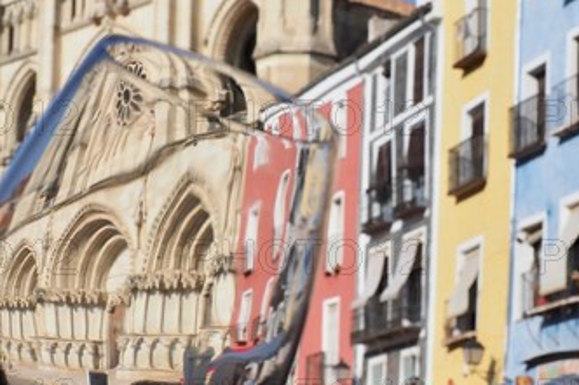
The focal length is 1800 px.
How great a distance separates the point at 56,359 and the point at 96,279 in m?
0.11

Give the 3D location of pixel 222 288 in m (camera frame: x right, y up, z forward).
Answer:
(-0.07, -0.11, 2.00)

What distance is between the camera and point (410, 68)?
36.1 m

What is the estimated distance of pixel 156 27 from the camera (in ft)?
172

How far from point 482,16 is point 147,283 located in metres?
30.7

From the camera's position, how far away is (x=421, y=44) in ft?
117

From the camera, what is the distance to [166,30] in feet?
170

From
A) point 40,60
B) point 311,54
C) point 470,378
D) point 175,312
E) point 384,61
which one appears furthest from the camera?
point 40,60

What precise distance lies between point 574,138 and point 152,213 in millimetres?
25987

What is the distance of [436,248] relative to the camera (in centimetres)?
3341

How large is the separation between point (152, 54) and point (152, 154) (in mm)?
124

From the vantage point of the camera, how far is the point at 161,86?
7.02 feet

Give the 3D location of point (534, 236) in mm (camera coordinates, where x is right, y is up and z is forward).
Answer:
(3969, -708, 28975)

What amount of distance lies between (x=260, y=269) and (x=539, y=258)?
88.1 feet

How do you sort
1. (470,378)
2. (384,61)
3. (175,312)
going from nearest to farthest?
(175,312), (470,378), (384,61)

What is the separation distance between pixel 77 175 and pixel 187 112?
153 millimetres

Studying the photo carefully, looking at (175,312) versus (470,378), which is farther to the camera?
(470,378)

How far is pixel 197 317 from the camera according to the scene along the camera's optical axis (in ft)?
6.56

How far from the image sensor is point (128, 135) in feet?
7.06

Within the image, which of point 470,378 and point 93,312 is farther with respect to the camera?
point 470,378

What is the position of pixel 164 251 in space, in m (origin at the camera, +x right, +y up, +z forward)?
(-0.14, -0.07, 2.01)

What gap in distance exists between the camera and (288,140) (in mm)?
2169

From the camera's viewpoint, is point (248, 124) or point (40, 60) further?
point (40, 60)
